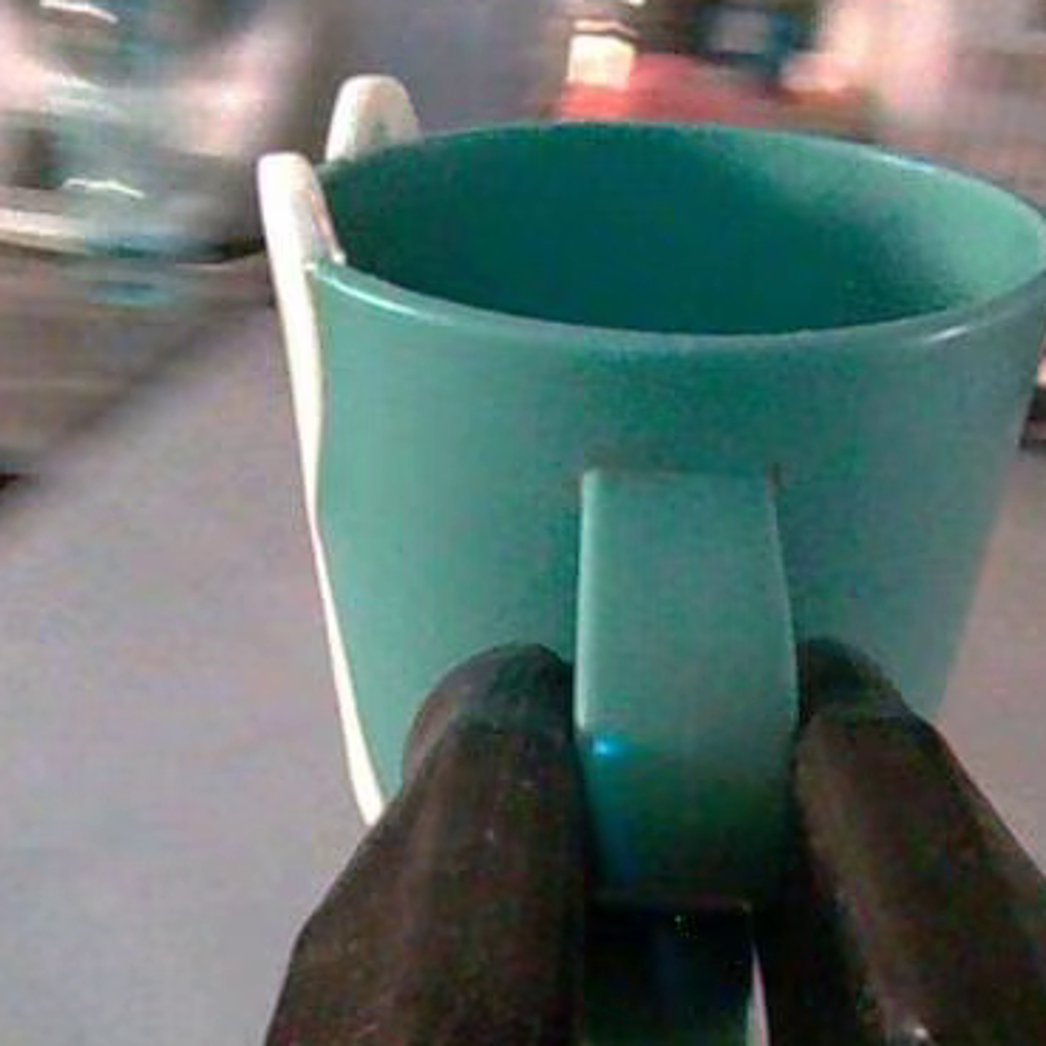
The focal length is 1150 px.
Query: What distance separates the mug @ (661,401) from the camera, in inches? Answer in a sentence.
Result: The range from the camera to the mug @ (661,401) is 3.5 inches.
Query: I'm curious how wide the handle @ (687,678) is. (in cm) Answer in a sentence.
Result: The real width of the handle @ (687,678) is roughly 1.4 centimetres.
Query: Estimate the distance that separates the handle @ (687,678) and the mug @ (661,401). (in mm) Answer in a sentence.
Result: Going straight from the handle @ (687,678) to the mug @ (661,401) covers 24 millimetres.
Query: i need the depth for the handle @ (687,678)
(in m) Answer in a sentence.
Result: Seen from the camera, the handle @ (687,678) lies at a depth of 0.075 metres.
